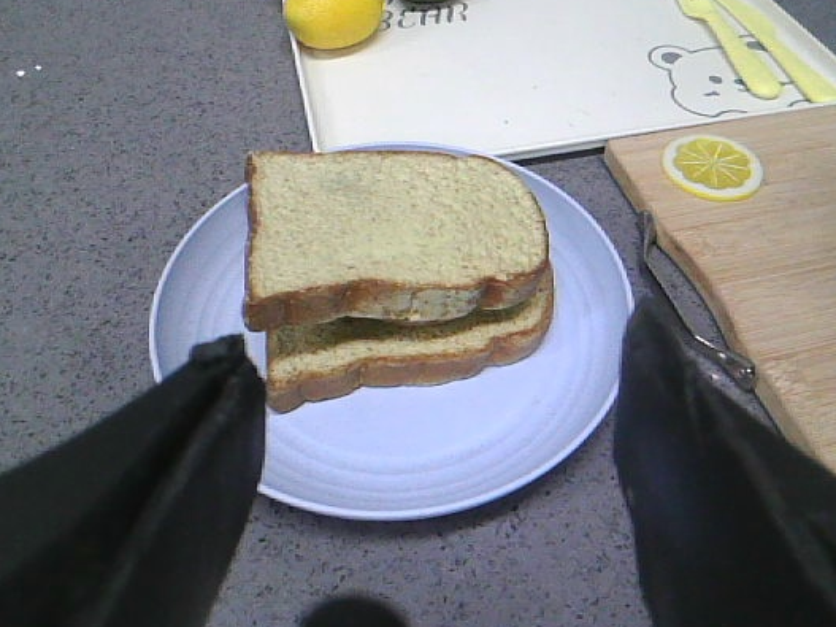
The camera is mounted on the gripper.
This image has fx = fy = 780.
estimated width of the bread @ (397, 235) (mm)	138
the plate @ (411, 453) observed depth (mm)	338
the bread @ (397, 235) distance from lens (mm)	355
